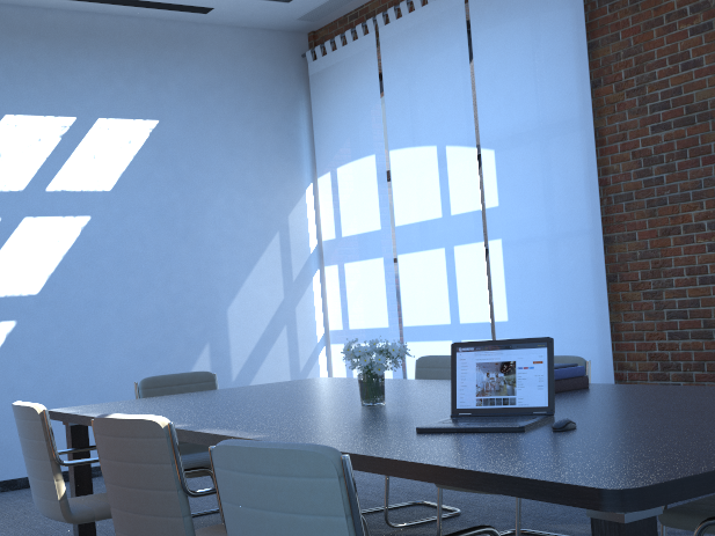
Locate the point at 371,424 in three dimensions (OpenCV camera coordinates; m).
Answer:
(0.05, 0.58, 3.78)

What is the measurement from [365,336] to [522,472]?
6973 millimetres

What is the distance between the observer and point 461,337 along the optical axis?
26.8 feet

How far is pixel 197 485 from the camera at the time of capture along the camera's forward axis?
25.8 feet

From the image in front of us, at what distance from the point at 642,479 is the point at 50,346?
722 cm

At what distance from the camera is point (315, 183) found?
10138mm

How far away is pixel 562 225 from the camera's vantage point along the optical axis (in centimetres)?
712

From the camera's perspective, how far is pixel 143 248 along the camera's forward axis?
30.1 feet

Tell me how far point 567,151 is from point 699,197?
1138 mm

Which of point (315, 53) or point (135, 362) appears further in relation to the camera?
point (315, 53)

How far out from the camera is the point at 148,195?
30.3ft

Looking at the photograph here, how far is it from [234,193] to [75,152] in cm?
149

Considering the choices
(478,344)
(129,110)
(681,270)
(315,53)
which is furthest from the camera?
(315,53)

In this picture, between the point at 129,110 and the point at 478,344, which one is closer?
the point at 478,344

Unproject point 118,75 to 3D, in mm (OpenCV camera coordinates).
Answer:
(-2090, -1686, 9186)

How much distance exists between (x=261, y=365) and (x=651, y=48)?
483cm

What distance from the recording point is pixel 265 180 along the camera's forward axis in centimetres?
986

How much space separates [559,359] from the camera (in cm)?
515

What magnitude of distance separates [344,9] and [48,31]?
2.60 m

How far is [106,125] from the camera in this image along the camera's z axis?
29.8 ft

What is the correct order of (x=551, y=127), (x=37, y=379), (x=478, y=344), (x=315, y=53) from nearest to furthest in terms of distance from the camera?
(x=478, y=344), (x=551, y=127), (x=37, y=379), (x=315, y=53)

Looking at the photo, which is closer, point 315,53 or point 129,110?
point 129,110

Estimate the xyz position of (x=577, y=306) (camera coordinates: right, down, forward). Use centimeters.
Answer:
(152, 26, 702)
